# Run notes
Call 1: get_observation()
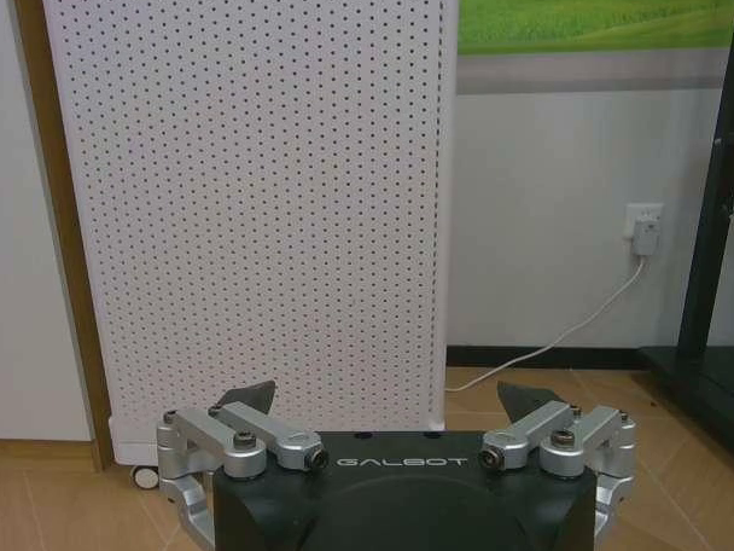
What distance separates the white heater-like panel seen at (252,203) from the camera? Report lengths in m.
Roughly 0.681 meters.
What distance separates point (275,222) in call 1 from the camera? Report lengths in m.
Roughly 0.686 meters.
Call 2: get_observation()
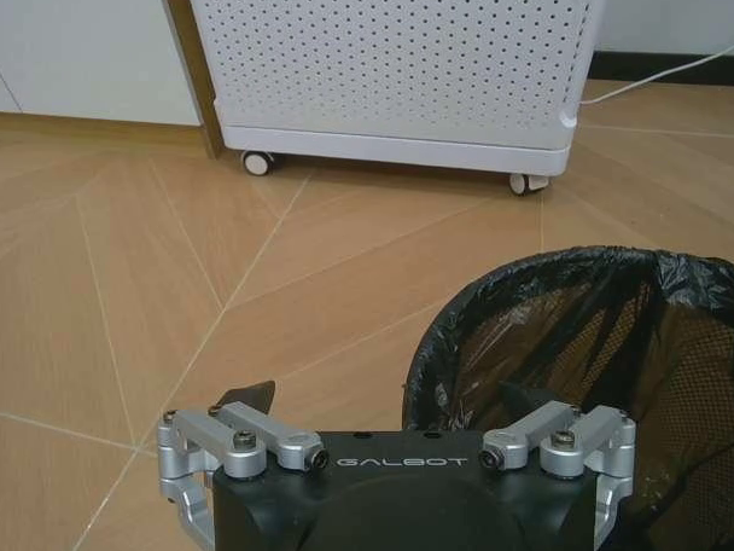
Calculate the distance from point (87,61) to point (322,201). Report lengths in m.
Roughly 0.476 meters.
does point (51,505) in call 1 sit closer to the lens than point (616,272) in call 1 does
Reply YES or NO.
YES.
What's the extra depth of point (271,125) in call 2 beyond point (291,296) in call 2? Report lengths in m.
Roughly 0.130 meters.
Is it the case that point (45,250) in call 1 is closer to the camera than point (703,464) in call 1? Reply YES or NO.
YES.
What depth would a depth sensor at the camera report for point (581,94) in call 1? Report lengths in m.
Roughly 1.096 meters.
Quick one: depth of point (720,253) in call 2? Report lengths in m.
Roughly 0.664 meters.
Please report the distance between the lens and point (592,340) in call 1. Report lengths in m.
Roughly 1.243 meters.
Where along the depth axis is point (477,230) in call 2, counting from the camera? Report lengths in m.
Roughly 0.721 meters.
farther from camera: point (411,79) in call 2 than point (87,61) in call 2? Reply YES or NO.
NO.
